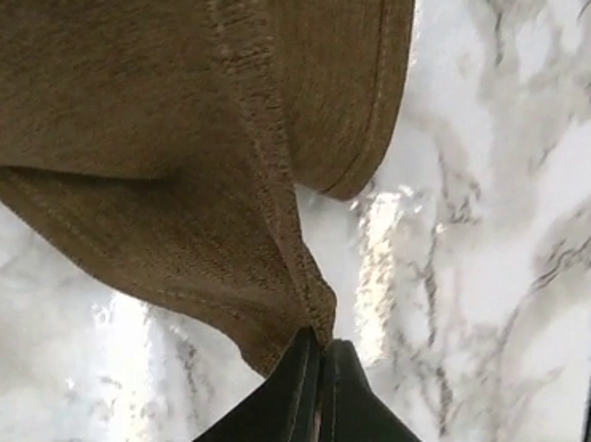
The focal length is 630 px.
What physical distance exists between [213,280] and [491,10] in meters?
0.15

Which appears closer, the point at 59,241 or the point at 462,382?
the point at 59,241

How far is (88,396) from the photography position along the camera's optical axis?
231 mm

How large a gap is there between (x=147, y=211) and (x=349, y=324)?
0.313 ft

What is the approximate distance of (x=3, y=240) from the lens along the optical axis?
0.22 meters

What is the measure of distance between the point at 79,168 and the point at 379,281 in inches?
4.64

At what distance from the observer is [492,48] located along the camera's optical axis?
234 millimetres

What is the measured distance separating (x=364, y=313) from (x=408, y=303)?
0.058ft

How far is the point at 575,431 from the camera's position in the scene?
258mm

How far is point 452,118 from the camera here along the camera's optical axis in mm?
236

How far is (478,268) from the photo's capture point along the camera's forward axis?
9.60 inches

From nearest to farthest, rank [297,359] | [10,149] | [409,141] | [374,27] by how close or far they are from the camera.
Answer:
[297,359]
[10,149]
[374,27]
[409,141]

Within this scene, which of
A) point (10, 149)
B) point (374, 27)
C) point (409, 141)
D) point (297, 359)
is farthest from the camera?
point (409, 141)

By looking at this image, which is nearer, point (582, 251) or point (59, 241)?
point (59, 241)

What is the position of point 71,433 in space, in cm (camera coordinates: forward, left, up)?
(23.2, 8.2, -7.8)

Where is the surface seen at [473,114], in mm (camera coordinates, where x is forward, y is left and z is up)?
(236, -68, 41)

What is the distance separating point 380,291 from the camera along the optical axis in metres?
0.24

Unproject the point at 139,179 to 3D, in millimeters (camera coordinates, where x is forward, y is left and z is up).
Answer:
(181, 43, 11)

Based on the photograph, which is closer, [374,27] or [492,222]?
[374,27]

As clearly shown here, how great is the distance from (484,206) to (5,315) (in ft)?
0.59

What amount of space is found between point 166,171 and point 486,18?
13.6cm

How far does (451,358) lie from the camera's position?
0.25 m

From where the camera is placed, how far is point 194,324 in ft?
0.76
